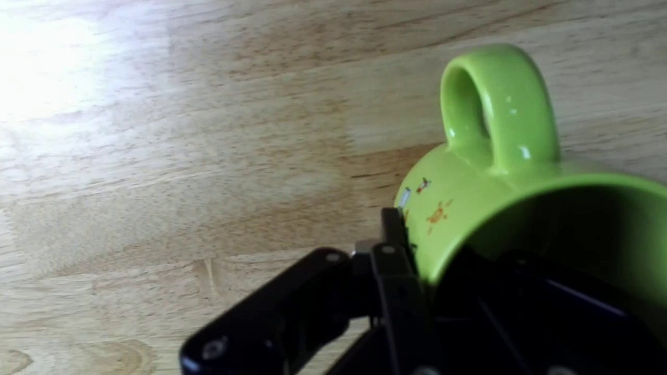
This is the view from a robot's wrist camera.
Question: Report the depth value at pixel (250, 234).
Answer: 23.4 centimeters

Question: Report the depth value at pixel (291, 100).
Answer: 21.4 centimeters

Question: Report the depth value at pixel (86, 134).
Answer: 23.2 centimeters

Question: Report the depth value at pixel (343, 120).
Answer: 21.3 centimeters

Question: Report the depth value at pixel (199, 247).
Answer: 24.0 centimeters

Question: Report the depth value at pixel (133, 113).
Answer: 22.6 centimeters

